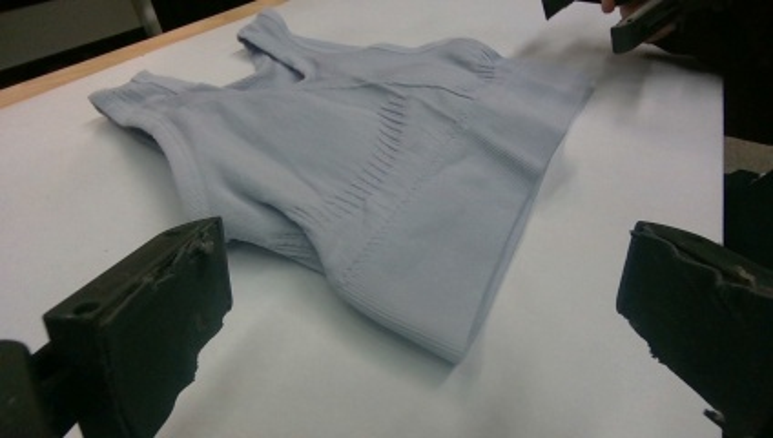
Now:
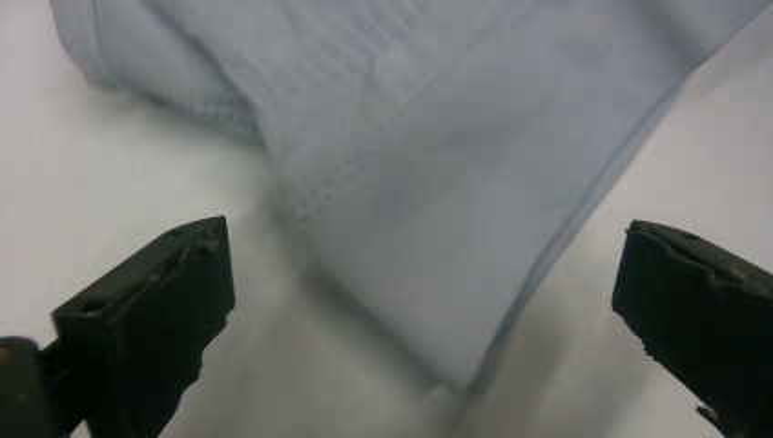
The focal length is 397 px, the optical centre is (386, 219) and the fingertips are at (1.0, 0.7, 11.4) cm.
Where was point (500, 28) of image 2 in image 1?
[429, 175]
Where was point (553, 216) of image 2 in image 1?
[486, 266]
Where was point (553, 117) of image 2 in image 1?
[470, 215]
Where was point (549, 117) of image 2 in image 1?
[468, 215]
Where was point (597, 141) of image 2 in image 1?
[498, 224]
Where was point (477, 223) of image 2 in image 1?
[444, 276]
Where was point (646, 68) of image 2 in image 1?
[512, 185]
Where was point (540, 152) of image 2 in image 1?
[468, 233]
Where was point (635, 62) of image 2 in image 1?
[505, 183]
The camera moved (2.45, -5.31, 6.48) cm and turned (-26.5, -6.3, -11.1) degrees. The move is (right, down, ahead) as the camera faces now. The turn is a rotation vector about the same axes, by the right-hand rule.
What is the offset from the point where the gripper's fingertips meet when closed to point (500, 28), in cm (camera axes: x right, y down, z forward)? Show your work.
Match in image 1: (429, 175)
Lens distortion: small
With the camera's turn undone = (429, 175) rotated by (26.5, 6.3, 11.1) degrees = (516, -22)
Parallax in y = -22 - 28 = -50 px
Pixels from centre = -22 - 219 = -241 px
Depth = (focal length * move down - pixels from centre * move ahead) / parallax = (397 * (-5.31) - (-241) * 6.48) / (-50) = (-2108.07 - (-1561.68)) / (-50) = -546.39 / (-50) = 10.9 cm
Right of the camera = (x - centre x) * depth / focal length = (500 - 386) * 10.9 / 397 = 3.1 cm
Down from the camera = (y - centre y) * depth / focal length = (28 - 219) * 10.9 / 397 = -5.2 cm
Offset = (right, down, depth) - fingertips = (3.1, -5.2, 10.9) - (1.0, 0.7, 11.4) = (2.1, -5.9, -0.5) cm
Between the fingers? no
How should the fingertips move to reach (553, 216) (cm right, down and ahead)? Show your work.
Match in image 1: (486, 266)
Lens distortion: small
With the camera's turn undone = (486, 266) rotated by (26.5, 6.3, 11.1) degrees = (547, 101)
Parallax in y = 101 - 216 = -115 px
Pixels from centre = 101 - 219 = -118 px
Depth = (focal length * move down - pixels from centre * move ahead) / parallax = (397 * (-5.31) - (-118) * 6.48) / (-115) = (-2108.07 - (-764.64)) / (-115) = -1343.43 / (-115) = 11.7 cm
Right of the camera = (x - centre x) * depth / focal length = (553 - 386) * 11.7 / 397 = 4.9 cm
Down from the camera = (y - centre y) * depth / focal length = (216 - 219) * 11.7 / 397 = -0.1 cm
Offset = (right, down, depth) - fingertips = (4.9, -0.1, 11.7) - (1.0, 0.7, 11.4) = (3.9, -0.8, 0.3) cm
Between the fingers? maybe
